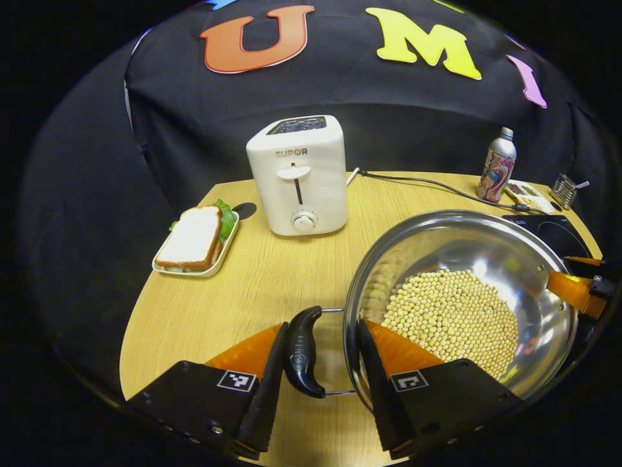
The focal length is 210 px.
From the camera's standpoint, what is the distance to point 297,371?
0.097 m

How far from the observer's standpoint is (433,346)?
0.137m

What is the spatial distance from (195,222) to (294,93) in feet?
1.320

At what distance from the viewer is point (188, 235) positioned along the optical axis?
272 millimetres

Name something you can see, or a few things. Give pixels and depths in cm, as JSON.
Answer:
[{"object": "sandwich tray", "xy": [194, 240], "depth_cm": 26.4}, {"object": "steel pot", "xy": [467, 240], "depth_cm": 18.0}, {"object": "white toaster", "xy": [300, 175], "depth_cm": 21.5}, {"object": "black handle", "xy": [303, 350], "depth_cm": 11.0}]

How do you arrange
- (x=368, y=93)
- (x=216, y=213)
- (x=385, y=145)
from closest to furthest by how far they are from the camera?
(x=216, y=213)
(x=368, y=93)
(x=385, y=145)

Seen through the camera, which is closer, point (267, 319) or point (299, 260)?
point (267, 319)

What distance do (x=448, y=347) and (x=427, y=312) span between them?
1.88 inches

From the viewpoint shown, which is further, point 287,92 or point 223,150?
point 223,150

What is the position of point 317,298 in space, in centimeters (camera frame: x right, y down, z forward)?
(0.7, 8.1, 21.9)

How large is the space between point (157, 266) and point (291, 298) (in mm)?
225

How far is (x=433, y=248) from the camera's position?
0.189 meters

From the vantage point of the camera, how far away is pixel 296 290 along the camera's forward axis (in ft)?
0.754

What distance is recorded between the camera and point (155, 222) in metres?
0.500

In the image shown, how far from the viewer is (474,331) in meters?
0.136

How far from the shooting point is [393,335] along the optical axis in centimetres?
10.9

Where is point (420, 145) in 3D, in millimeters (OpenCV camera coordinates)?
(290, -275, 459)

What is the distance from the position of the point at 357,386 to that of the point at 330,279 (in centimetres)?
15.7
